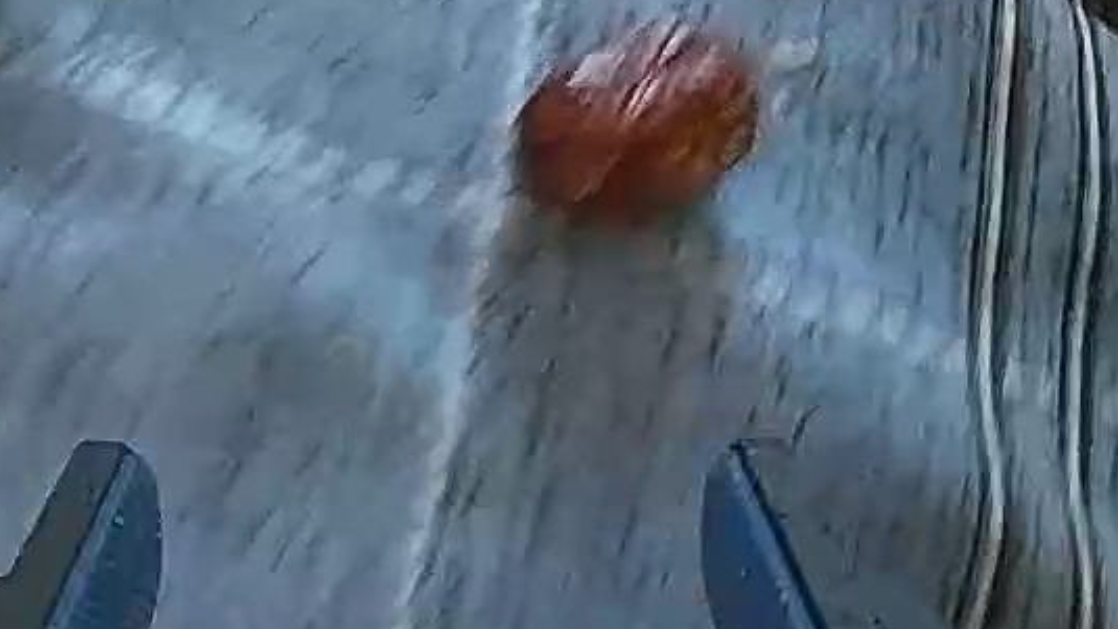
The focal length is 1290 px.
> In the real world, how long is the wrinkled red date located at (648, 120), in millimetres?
About 32 millimetres, I think.
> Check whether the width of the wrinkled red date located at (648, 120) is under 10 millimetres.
No
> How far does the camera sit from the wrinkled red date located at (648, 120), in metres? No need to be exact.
I'd say 0.15 metres.
